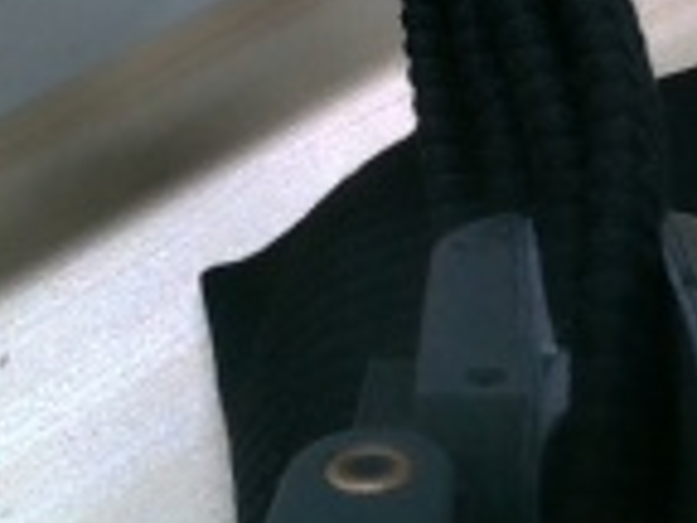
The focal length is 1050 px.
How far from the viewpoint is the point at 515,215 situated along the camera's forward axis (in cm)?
10.9

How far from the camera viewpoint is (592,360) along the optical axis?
9.2 centimetres

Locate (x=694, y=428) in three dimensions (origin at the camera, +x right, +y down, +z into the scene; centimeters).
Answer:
(2.8, 1.4, 8.3)

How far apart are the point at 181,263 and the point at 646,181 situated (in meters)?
0.105

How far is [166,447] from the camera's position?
180mm

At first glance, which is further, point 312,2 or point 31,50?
point 312,2

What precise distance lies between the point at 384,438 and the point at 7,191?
0.431 feet

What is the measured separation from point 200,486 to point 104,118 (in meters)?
0.068

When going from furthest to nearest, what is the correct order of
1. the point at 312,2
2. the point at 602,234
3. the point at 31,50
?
the point at 312,2
the point at 31,50
the point at 602,234

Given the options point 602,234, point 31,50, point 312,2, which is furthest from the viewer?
point 312,2

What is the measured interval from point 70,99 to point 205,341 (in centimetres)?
5.1

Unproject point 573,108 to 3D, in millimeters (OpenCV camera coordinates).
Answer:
(25, -17, 114)

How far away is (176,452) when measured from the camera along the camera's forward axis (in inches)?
7.08

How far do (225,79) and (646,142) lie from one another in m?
0.110

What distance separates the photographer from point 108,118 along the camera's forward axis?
195mm

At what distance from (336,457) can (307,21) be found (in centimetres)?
14.5

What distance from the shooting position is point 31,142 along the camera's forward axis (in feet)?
0.631

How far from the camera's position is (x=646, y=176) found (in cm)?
10.3

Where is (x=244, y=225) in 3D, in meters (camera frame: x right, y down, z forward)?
(-0.018, -0.007, 0.193)

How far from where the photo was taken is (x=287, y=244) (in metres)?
0.187

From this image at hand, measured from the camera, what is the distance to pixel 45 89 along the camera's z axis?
7.43 inches
